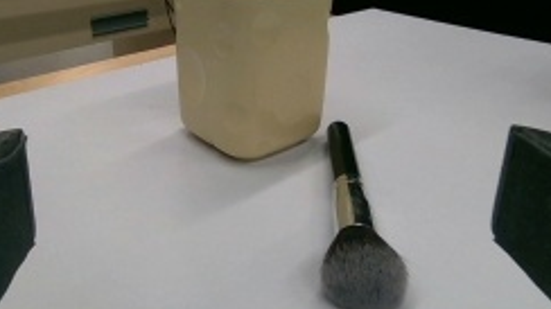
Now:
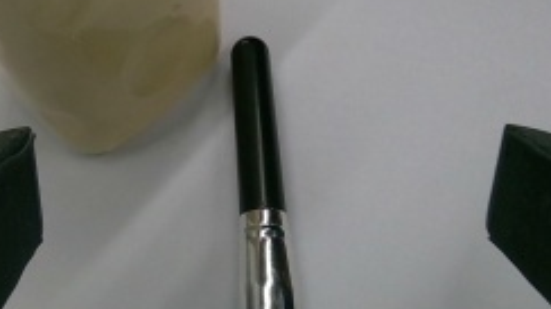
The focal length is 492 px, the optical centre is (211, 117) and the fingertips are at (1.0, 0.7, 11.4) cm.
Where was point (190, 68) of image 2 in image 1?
[303, 124]
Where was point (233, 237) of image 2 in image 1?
[327, 209]
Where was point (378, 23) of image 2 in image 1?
[421, 133]
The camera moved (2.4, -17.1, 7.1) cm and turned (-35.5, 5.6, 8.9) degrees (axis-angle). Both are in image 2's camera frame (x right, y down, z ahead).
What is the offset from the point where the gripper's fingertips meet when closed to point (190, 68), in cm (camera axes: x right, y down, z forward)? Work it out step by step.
Same point in image 1: (303, 124)
Lens distortion: small
Without the rotation = (303, 124) rotated by (35.5, -5.6, -8.9) degrees = (240, -235)
Parallax in y = -235 - 68 = -303 px
Pixels from centre = -235 - 117 = -352 px
Depth = (focal length * move down - pixels from centre * move ahead) / parallax = (492 * (-17.1) - (-352) * 7.1) / (-303) = (-8413.2 - (-2499.2)) / (-303) = -5914 / (-303) = 19.5 cm
Right of the camera = (x - centre x) * depth / focal length = (190 - 211) * 19.5 / 492 = -0.8 cm
Down from the camera = (y - centre y) * depth / focal length = (68 - 117) * 19.5 / 492 = -1.9 cm
Offset = (right, down, depth) - fingertips = (-0.8, -1.9, 19.5) - (1.0, 0.7, 11.4) = (-1.8, -2.6, 8.1) cm
Would the fingertips close on that exact spot? no
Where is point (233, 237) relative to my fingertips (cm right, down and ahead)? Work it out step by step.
Same point in image 1: (327, 209)
Lens distortion: small
Without the rotation = (327, 209) rotated by (35.5, -5.6, -8.9) degrees = (272, -127)
Parallax in y = -127 - 237 = -364 px
Pixels from centre = -127 - 117 = -244 px
Depth = (focal length * move down - pixels from centre * move ahead) / parallax = (492 * (-17.1) - (-244) * 7.1) / (-364) = (-8413.2 - (-1732.4)) / (-364) = -6680.8 / (-364) = 18.4 cm
Right of the camera = (x - centre x) * depth / focal length = (233 - 211) * 18.4 / 492 = 0.8 cm
Down from the camera = (y - centre y) * depth / focal length = (237 - 117) * 18.4 / 492 = 4.5 cm
Offset = (right, down, depth) - fingertips = (0.8, 4.5, 18.4) - (1.0, 0.7, 11.4) = (-0.2, 3.8, 7.0) cm
Would the fingertips close on that exact spot? no
